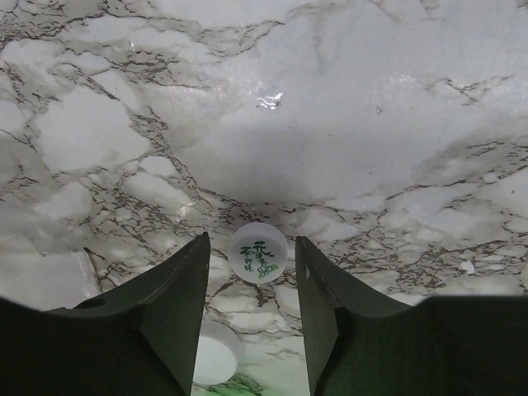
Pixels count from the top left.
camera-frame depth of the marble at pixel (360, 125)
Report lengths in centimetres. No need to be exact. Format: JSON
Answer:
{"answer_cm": 14}
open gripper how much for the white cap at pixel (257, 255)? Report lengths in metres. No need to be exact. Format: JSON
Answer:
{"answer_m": 0.03}
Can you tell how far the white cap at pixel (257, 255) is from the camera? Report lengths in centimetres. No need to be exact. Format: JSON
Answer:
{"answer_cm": 15}
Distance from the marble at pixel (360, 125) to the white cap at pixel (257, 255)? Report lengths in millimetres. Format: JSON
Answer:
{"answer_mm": 74}
